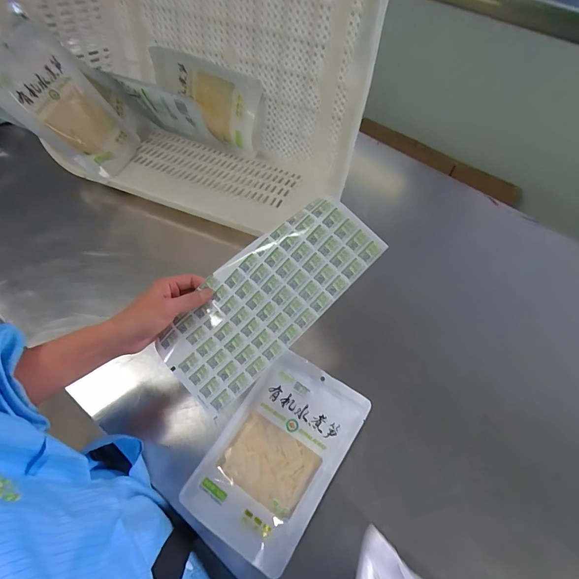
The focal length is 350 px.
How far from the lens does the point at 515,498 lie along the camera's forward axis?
1.614 ft

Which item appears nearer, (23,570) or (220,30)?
(23,570)

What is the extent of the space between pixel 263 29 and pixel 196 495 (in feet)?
2.537

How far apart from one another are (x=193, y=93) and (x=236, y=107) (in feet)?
0.359

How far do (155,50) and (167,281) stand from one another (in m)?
0.583

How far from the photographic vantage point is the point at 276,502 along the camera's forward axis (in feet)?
1.478

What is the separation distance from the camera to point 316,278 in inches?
17.09

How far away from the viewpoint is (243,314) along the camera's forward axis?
449 mm

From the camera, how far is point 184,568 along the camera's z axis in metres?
0.381

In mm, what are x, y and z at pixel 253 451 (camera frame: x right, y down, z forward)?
(-50, 222, 482)

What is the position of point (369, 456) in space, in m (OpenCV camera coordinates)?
(0.125, 0.260, 0.548)

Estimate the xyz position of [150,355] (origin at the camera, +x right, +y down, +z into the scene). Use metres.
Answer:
(-0.226, 0.107, 0.572)

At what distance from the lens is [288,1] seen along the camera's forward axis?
0.607 metres

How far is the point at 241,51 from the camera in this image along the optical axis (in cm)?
68.8

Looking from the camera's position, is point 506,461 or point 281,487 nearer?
point 281,487

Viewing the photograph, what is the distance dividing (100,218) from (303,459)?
0.659 meters

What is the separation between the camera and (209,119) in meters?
0.779

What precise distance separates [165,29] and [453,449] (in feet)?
3.226

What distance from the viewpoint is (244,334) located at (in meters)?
0.445

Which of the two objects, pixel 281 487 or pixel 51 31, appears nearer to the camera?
pixel 281 487

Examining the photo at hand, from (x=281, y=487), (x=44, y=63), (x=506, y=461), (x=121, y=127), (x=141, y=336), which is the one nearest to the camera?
(x=141, y=336)

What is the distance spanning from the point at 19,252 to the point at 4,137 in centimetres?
36.9

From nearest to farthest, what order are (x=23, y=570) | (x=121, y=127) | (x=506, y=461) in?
1. (x=23, y=570)
2. (x=506, y=461)
3. (x=121, y=127)
